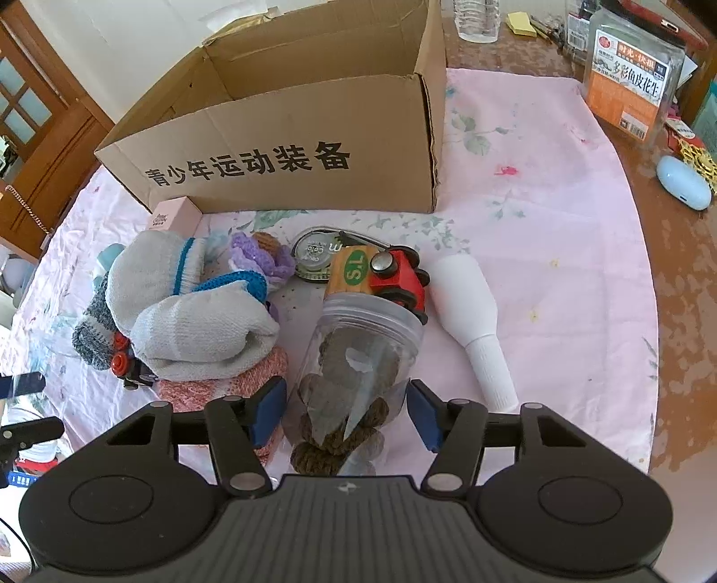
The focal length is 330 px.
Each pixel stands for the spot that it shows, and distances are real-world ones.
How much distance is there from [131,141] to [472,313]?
0.896 ft

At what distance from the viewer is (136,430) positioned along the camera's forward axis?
0.230 feet

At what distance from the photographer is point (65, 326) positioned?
28.3 cm

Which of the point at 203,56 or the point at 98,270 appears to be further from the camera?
the point at 203,56

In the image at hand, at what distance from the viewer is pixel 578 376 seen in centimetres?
14.8

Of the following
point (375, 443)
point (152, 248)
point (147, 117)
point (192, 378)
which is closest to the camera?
point (375, 443)

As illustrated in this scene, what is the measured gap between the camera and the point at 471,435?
0.239 feet

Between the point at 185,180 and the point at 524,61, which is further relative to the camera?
the point at 524,61

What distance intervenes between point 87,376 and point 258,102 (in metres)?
0.282

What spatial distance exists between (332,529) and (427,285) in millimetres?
164

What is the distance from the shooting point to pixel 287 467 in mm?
169

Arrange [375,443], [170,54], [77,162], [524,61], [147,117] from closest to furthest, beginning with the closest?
[375,443] → [147,117] → [524,61] → [77,162] → [170,54]

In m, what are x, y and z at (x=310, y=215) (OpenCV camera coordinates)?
(-0.028, -0.069, 0.244)

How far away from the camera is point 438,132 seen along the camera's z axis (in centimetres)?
18.6

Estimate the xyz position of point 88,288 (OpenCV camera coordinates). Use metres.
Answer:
(-0.295, -0.022, 0.297)

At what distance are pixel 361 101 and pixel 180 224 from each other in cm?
19.0

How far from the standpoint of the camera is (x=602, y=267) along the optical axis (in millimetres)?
168

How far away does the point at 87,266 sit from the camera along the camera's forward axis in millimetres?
316

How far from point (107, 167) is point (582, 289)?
0.395 metres

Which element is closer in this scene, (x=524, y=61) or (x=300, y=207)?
(x=300, y=207)

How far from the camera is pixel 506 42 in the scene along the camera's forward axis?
0.323 meters

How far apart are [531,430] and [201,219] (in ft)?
0.976

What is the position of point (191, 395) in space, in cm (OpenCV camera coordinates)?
(-8.7, 4.9, 16.7)
